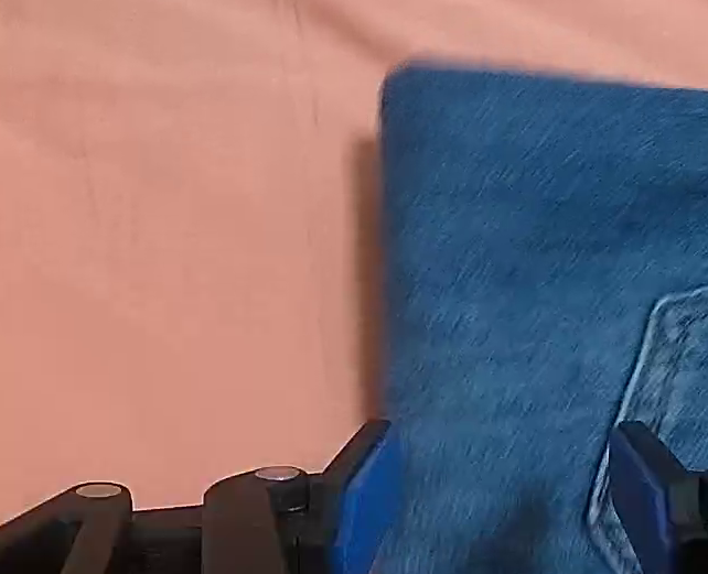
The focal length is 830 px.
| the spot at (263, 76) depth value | 29.4 centimeters. |
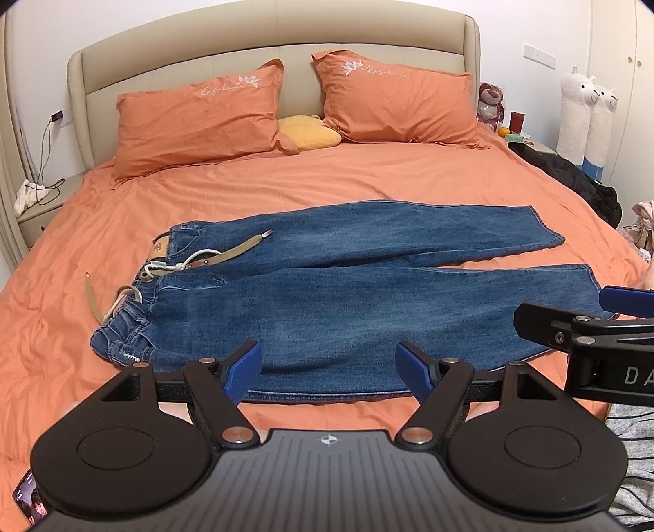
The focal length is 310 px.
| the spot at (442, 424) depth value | 6.2 centimeters. |
